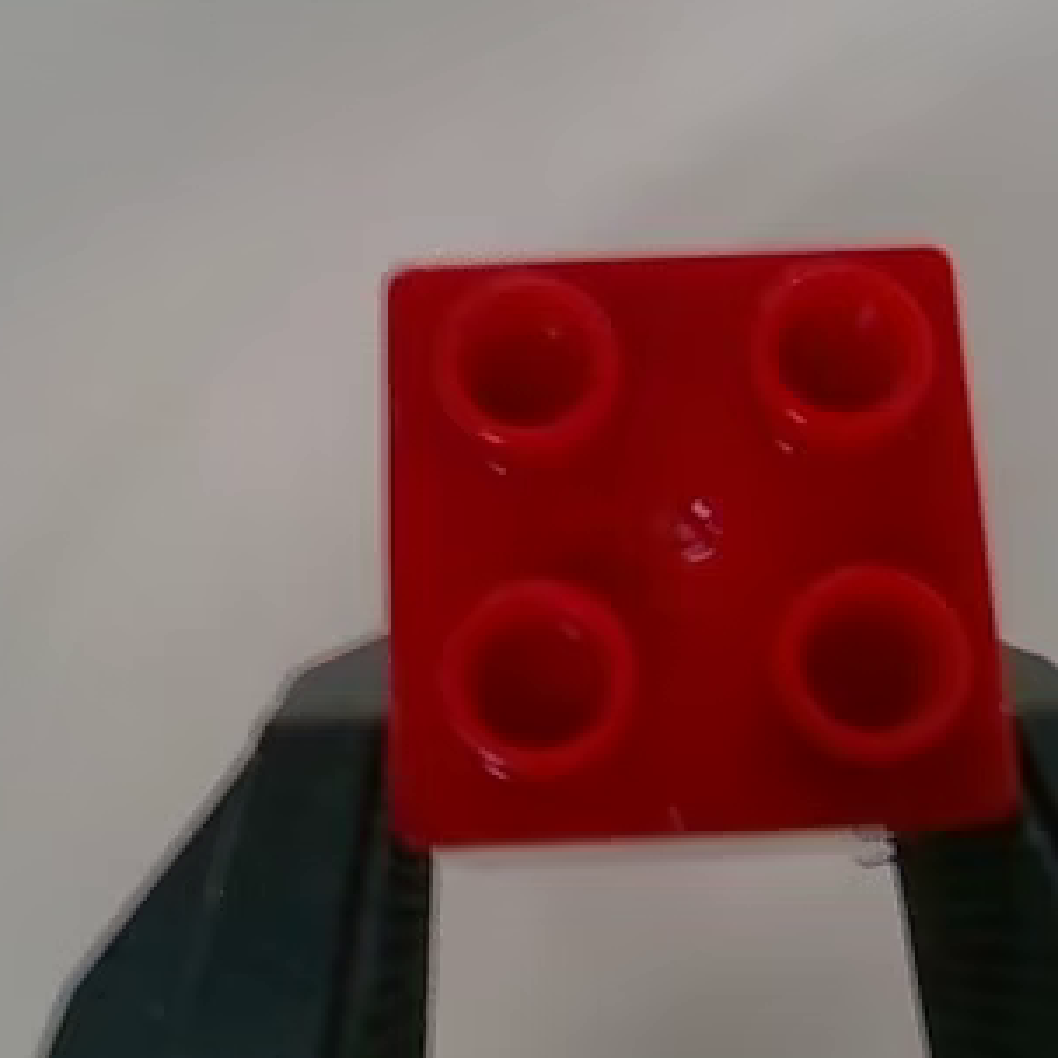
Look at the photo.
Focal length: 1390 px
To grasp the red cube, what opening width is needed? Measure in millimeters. about 31 millimeters
